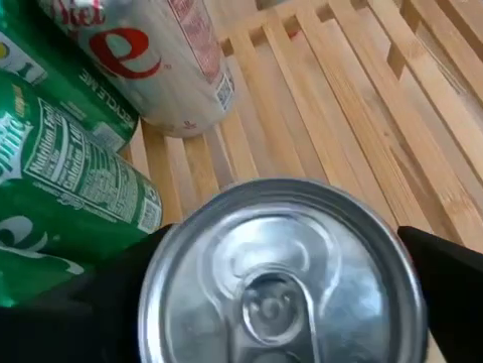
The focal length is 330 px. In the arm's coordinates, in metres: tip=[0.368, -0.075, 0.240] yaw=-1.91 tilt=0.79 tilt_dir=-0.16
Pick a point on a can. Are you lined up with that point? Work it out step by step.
Can: pixel (276, 272)
Where the gripper would land if lowered straight down: (298, 236)
Offset right in the image ≈ -0.003 m
Offset up in the image ≈ -0.017 m
Image right, in the arm's axes = (cos(yaw), sin(yaw)) = (cos(-1.91), sin(-1.91)) = (-0.333, -0.943)
Image up, in the arm's axes = (-sin(yaw), cos(yaw)) = (0.943, -0.333)
Move = offset right × image right + offset up × image up = -0.003 × (-0.333, -0.943) + (-0.017) × (0.943, -0.333) = (-0.015, 0.008) m
New position = tip + move = (0.368, -0.075) + (-0.015, 0.008) = (0.353, -0.067) m
Length of the move = √((-0.015)² + 0.008²) = 0.017 m
Lined up (within 0.02 m)? 0.017 < 0.02, so yes
